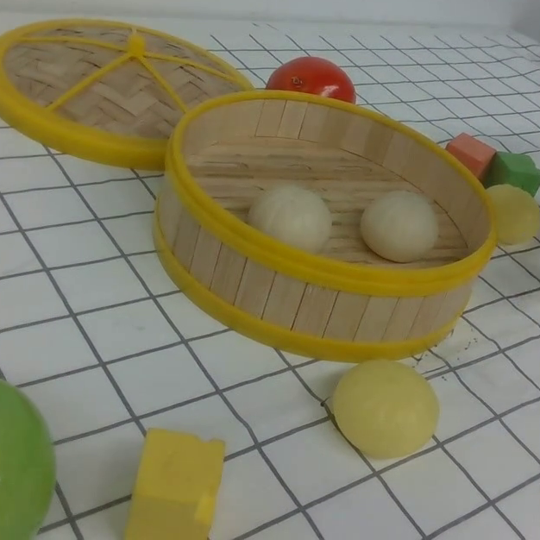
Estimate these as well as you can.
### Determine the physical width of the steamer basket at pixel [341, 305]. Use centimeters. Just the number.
19.3

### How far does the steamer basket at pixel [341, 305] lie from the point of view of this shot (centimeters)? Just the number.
43.3

